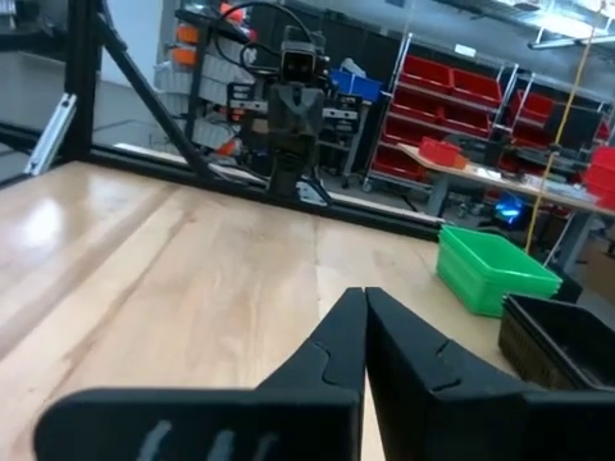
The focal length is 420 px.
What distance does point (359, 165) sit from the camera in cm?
486.7

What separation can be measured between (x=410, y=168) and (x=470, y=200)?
0.78 metres

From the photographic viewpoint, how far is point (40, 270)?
39.8 centimetres

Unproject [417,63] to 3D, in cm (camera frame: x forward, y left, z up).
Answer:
(423.6, -112.9, 171.8)

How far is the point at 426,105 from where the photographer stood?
437.4 cm

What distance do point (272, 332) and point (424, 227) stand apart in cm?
48.4

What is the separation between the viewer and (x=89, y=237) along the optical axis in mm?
478

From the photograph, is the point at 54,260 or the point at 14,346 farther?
the point at 54,260

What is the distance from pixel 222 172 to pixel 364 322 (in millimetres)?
748

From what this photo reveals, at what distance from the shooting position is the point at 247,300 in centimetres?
43.6

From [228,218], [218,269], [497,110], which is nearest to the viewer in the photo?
[218,269]

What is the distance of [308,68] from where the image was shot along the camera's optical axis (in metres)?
0.56

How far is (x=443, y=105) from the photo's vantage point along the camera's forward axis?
433.6cm

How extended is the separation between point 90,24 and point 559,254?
3.52m

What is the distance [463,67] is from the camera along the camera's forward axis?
436.4cm

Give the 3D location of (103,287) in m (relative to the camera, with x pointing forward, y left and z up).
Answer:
(0.395, 0.191, -0.053)

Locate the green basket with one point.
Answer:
[493,268]

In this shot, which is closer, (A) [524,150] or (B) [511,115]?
(A) [524,150]
